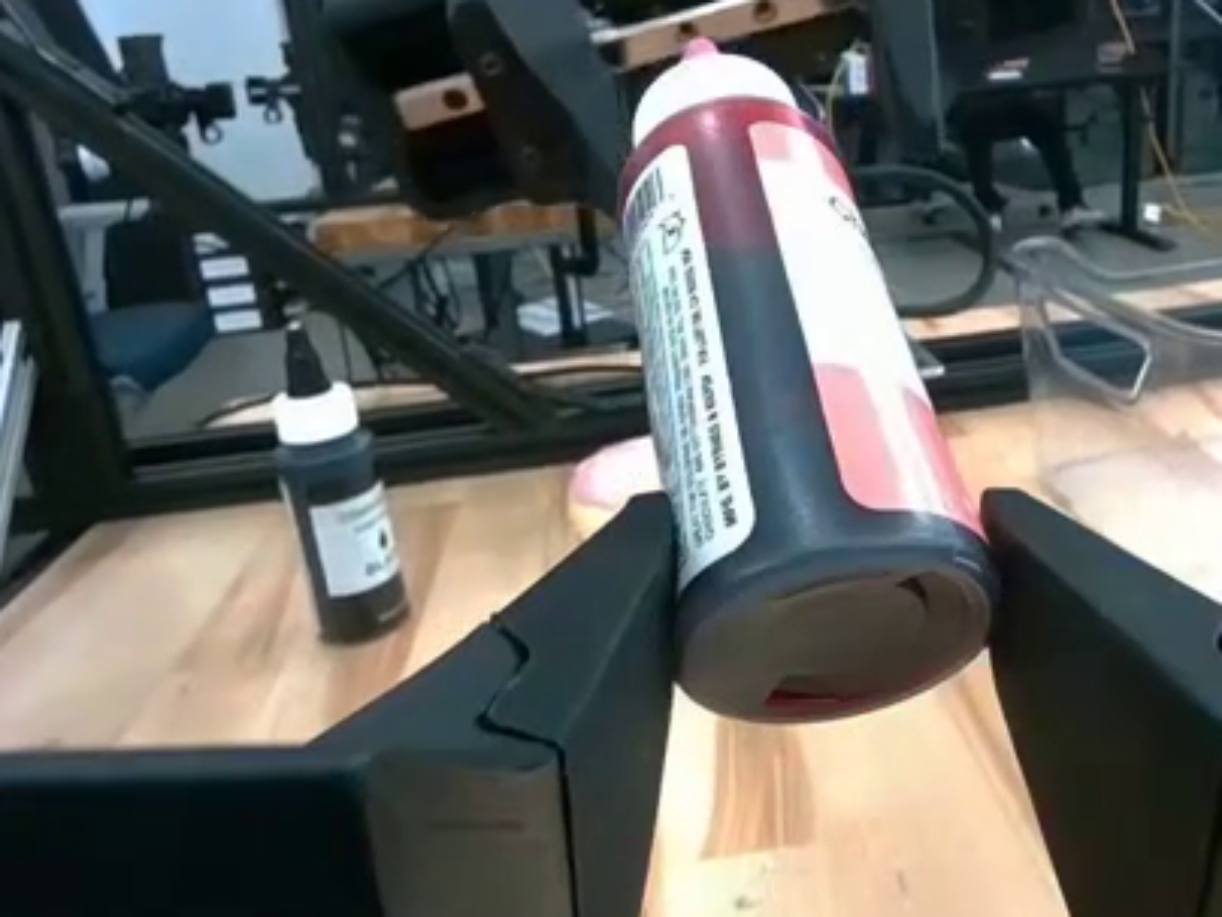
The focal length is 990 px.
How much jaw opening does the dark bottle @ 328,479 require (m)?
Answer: 0.032 metres
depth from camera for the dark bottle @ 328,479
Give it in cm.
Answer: 34.6 centimetres
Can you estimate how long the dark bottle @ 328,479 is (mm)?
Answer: 118 millimetres
